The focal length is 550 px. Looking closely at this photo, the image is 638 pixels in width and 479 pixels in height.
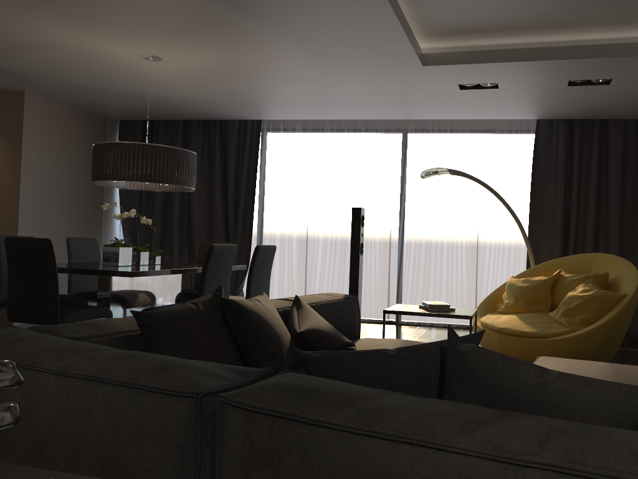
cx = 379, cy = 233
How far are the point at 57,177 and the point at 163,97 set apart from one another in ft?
5.50

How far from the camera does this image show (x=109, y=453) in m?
1.21

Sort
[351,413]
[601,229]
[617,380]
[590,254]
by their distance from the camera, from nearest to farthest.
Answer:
[351,413] → [617,380] → [590,254] → [601,229]

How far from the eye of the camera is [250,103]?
6.01 metres

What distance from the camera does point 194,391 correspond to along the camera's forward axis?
116 centimetres

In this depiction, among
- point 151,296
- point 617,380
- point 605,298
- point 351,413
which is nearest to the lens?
point 351,413

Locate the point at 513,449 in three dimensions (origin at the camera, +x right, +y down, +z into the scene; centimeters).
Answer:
(23, 36, 92)

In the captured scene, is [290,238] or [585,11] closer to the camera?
[585,11]

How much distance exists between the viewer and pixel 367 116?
6.45 m

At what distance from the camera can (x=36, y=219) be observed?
6059mm

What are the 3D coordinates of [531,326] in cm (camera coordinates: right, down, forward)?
(121, 73, 434)

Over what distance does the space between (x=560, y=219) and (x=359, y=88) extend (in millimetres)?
2750

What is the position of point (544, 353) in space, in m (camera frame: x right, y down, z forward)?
(1.24, 0.90, 4.13)

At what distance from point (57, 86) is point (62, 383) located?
17.5ft

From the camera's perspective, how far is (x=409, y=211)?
699 centimetres

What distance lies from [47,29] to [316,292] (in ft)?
13.6

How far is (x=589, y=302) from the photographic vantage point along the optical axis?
13.9 feet

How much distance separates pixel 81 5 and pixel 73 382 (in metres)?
3.20

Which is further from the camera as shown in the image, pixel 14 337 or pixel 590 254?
pixel 590 254

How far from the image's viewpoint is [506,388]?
1.18 m

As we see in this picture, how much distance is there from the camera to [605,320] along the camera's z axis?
4001 millimetres

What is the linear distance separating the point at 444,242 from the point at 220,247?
138 inches

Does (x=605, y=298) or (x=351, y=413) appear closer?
(x=351, y=413)
